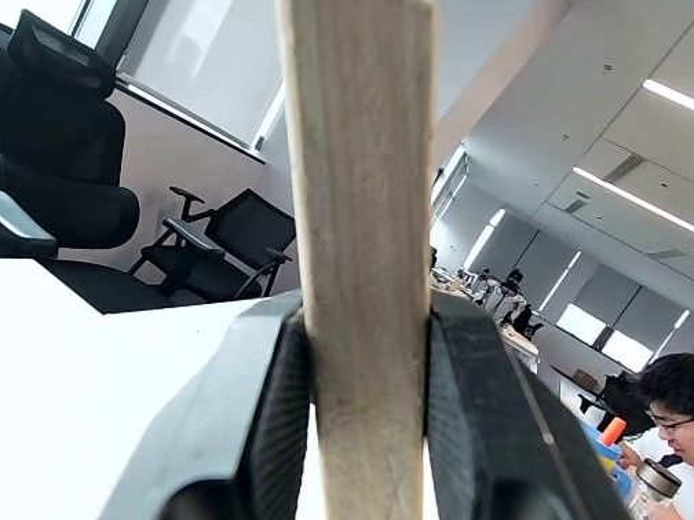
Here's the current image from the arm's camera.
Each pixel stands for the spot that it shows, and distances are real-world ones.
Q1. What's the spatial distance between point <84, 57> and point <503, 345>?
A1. approx. 176.3 centimetres

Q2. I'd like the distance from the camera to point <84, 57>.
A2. approx. 143.0 centimetres

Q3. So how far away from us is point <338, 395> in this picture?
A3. approx. 8.1 centimetres

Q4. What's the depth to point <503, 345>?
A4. approx. 7.1 centimetres

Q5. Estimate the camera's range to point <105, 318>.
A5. approx. 57.4 centimetres

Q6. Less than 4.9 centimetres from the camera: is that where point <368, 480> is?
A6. no

